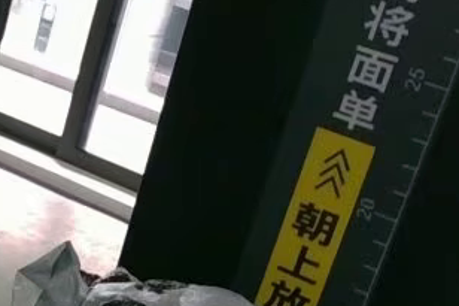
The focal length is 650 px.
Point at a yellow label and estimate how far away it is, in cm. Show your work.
Position in the image: (337, 157)
Edges: (283, 222), (340, 242)
Apparent span = √((340 − 283)² + (242 − 222)²) = 60 px
Physical span ≈ 2.2 cm
Distance = focal length × physical span / apparent span = 650 × 2.2 / 60 = 23.8 cm
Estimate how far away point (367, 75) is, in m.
0.236
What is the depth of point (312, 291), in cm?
25.3
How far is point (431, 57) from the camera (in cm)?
22.6
